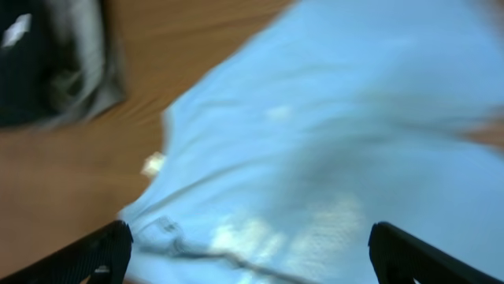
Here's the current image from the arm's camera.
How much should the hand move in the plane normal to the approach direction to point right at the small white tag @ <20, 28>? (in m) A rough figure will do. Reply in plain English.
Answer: You'd move 0.31 meters to the left and 0.07 meters up.
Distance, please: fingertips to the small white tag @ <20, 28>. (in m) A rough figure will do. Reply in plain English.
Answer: My estimate: 0.44 meters.
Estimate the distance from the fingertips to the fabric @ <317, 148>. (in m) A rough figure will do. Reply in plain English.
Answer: It's 0.21 meters.
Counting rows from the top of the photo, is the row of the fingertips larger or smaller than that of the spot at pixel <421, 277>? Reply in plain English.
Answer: The row number is smaller for the fingertips.
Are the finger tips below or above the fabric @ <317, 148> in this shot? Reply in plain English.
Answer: In the shot, the finger tips are below the fabric @ <317, 148>.
